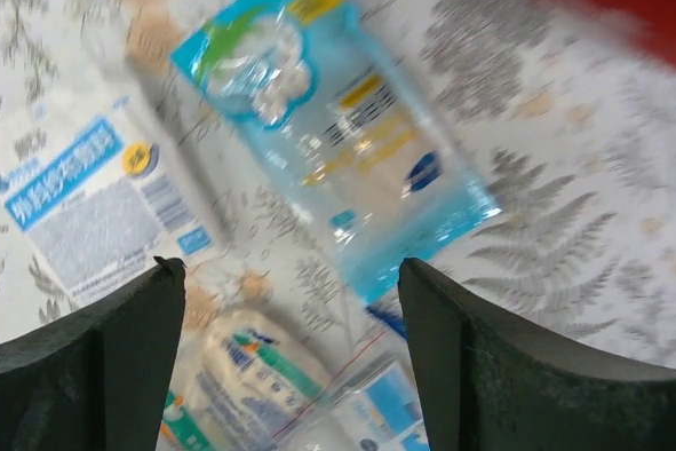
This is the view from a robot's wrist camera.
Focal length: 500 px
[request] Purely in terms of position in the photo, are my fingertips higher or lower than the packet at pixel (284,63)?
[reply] lower
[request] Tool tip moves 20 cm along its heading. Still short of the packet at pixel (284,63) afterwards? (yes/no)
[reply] no
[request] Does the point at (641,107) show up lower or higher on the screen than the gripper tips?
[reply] higher
